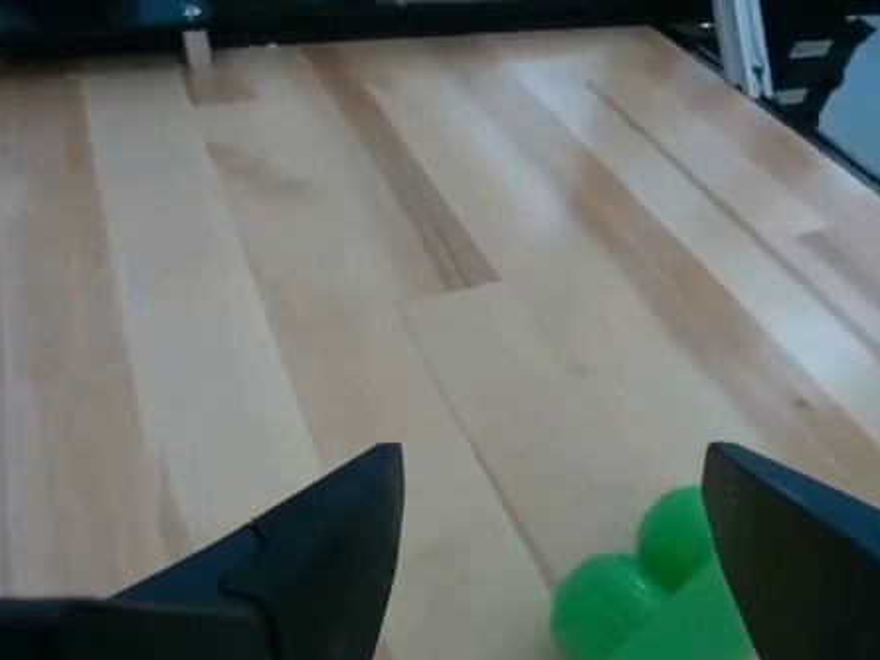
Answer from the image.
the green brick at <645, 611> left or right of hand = right
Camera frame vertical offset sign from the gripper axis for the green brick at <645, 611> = down
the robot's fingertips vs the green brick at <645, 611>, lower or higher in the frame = higher
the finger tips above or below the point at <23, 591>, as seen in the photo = above
